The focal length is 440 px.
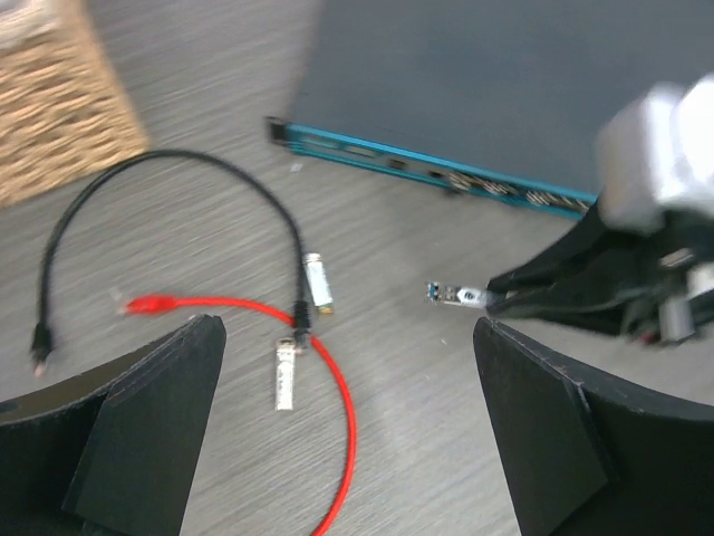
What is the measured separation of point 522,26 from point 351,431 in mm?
396

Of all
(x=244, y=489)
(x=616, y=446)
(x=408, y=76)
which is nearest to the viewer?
(x=616, y=446)

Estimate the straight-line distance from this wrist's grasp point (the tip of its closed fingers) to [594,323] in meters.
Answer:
0.181

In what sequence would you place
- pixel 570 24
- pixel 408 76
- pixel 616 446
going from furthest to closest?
pixel 570 24
pixel 408 76
pixel 616 446

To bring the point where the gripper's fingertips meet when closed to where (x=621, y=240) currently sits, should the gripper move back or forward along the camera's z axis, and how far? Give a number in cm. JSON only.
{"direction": "forward", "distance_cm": 4.8}

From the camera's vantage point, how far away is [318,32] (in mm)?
391

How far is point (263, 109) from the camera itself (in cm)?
41.3

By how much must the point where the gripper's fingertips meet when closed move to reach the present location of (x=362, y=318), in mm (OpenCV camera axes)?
(7, 22, 218)

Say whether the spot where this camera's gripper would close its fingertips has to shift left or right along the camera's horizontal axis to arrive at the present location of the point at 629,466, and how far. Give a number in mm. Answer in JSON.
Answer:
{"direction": "right", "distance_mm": 45}

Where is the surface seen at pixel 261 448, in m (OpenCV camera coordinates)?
(-0.074, 0.136, 0.334)

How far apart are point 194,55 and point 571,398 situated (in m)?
0.459

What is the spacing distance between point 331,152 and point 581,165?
21.7 cm

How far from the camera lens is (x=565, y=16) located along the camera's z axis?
1.366 ft

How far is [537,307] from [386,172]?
0.203 m

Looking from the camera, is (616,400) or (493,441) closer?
(616,400)

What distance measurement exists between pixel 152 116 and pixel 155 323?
193mm

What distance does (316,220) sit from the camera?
0.387 m

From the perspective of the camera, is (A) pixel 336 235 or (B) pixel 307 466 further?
(A) pixel 336 235

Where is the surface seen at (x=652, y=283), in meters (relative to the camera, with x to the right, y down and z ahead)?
(0.121, 0.005, 0.179)

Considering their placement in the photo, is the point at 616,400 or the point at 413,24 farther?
the point at 413,24

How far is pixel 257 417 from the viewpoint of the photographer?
0.340 m

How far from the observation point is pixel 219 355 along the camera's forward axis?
145 millimetres

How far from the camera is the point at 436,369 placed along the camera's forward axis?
14.20 inches

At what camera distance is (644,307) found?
191mm

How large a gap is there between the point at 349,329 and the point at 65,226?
25.6 centimetres

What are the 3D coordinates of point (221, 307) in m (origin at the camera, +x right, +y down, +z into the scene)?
(-0.112, 0.030, 0.360)

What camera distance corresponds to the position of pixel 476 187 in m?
0.392
